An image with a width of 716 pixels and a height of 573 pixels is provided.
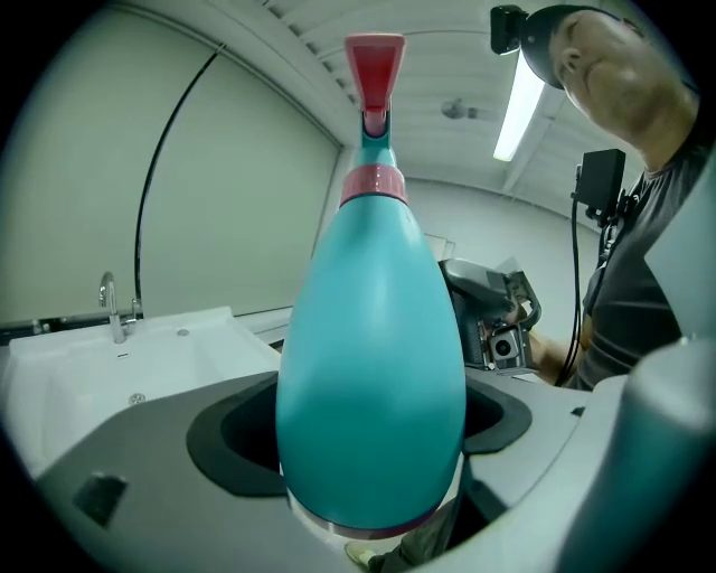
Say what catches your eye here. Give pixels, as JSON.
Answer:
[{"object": "pink collar", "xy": [374, 182]}]

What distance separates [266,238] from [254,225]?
19.7 cm

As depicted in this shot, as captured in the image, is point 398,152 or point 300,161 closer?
point 300,161

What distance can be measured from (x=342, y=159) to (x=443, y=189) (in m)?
1.62

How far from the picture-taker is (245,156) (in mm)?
1049

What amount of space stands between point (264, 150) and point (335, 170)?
1.05 m

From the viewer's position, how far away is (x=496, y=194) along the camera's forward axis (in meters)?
2.05

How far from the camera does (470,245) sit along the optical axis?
224.5cm

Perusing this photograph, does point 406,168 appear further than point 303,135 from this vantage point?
Yes

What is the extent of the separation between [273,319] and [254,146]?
1707 millimetres

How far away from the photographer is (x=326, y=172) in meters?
1.91

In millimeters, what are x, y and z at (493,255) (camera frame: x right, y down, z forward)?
(1882, -446, 2115)

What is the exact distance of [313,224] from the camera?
2070mm

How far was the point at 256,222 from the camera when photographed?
1.40 metres

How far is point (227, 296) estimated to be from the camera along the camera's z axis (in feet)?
4.46

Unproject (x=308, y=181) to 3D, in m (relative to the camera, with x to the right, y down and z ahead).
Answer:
(-0.661, -1.215, 1.736)

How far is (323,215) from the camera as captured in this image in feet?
7.04

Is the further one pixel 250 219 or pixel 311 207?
pixel 311 207
